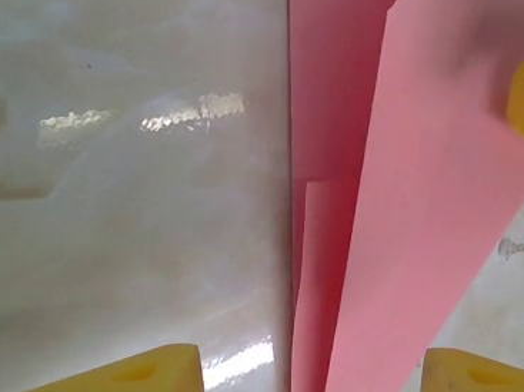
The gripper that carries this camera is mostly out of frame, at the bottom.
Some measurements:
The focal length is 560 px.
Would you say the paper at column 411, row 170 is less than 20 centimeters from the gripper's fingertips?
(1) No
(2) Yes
2
